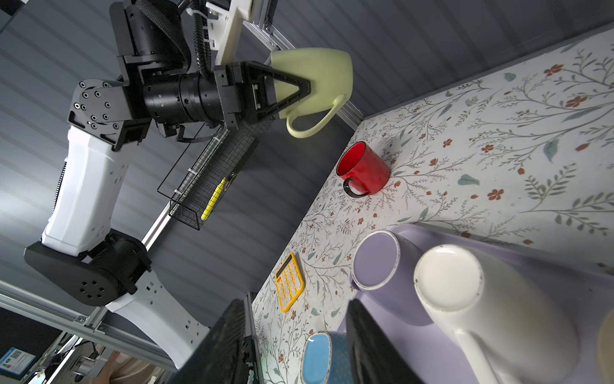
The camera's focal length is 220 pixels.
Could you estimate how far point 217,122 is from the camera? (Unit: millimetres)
I'd say 289 millimetres.

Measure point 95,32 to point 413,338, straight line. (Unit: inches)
About 38.6 inches.

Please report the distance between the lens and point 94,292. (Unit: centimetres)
Close to 32.6 centimetres.

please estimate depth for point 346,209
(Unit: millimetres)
Maybe 550 millimetres.

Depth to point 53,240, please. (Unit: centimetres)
Its depth is about 30.7 centimetres.

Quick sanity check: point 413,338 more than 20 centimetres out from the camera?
yes

